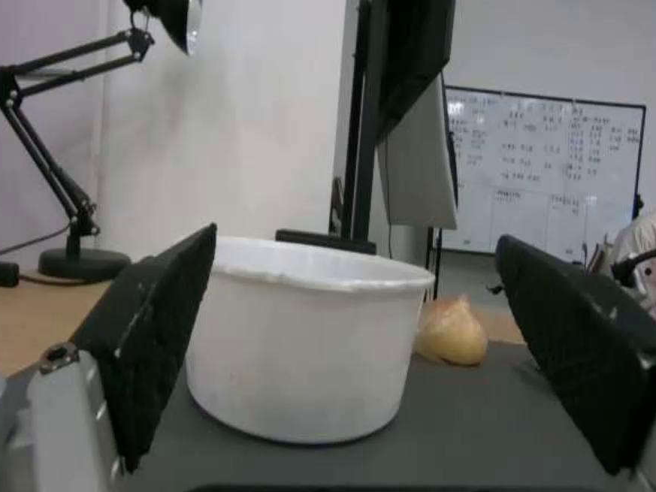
- the bowl at (304, 344)-to-spot at pixel (381, 262) depth gap: 0.171m.
- viewer distance to the spot at pixel (134, 449): 0.081m.
- lens-to-spot at pixel (264, 343) distance: 0.241m.
- line length the spot at pixel (495, 415) to the bowl at (304, 344): 0.208m.
- the spot at pixel (495, 415) z-depth: 0.336m.
- closest to lens, the spot at pixel (72, 64) or the spot at pixel (646, 76): The spot at pixel (72, 64).
